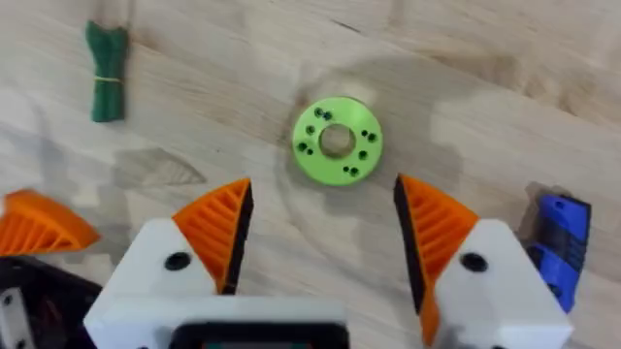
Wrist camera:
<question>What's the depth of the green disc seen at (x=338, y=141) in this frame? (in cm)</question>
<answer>approx. 36.9 centimetres</answer>
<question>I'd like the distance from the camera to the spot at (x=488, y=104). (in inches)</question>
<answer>approx. 13.8 inches</answer>
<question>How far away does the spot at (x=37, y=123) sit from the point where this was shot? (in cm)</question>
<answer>approx. 39.4 centimetres</answer>
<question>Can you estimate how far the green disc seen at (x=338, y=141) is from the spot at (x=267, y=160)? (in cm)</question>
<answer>approx. 7.9 centimetres</answer>
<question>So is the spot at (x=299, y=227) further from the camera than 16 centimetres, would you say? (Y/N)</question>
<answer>Y</answer>
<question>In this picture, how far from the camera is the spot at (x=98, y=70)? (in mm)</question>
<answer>approx. 355 millimetres</answer>
